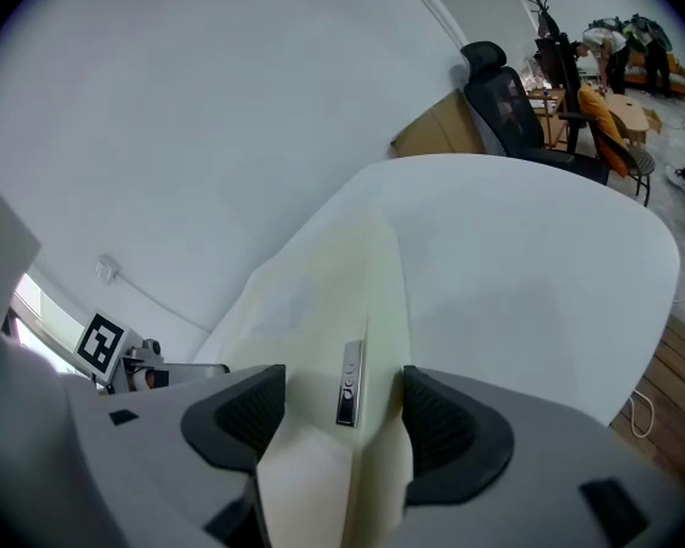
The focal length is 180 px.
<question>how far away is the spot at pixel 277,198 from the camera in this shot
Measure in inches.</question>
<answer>22.3</answer>
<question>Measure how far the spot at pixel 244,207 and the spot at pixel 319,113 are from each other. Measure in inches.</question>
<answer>15.8</answer>
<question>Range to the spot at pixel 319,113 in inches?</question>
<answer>19.6</answer>
